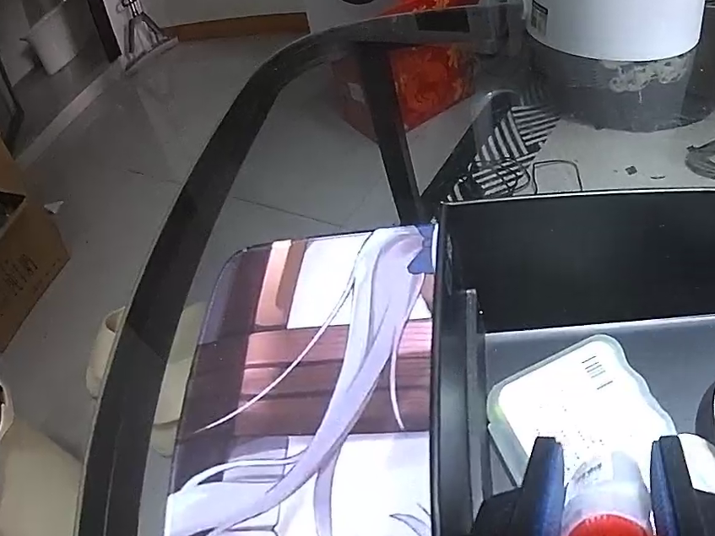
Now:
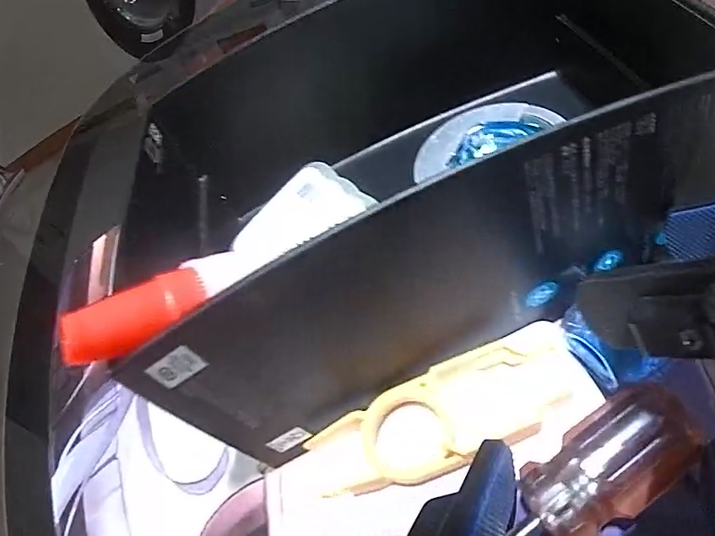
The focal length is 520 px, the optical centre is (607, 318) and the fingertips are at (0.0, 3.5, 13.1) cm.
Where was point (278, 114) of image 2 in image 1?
[569, 257]
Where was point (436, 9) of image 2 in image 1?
out of view
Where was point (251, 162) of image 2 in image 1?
[527, 293]
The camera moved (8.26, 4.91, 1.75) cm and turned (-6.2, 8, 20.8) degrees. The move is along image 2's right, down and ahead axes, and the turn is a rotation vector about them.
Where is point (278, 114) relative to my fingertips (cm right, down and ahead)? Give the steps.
In image 1: (569, 257)
Lens distortion: too large to triangulate
Depth ≈ 15.7 cm
Right of the camera ≈ -12.5 cm
Down from the camera ≈ -7.8 cm
Offset = (right, down, depth) - fingertips = (-12.5, -7.8, 15.7) - (0.0, 3.5, 13.1) = (-12.5, -11.3, 2.6) cm
Between the fingers? no
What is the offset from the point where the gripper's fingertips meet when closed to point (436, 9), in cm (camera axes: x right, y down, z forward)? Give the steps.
In image 1: out of view, so can't triangulate
Depth ≈ 16.4 cm
Right of the camera ≈ -6.5 cm
Down from the camera ≈ -11.7 cm
Offset = (right, down, depth) - fingertips = (-6.5, -11.7, 16.4) - (0.0, 3.5, 13.1) = (-6.5, -15.2, 3.3) cm
Between the fingers? no
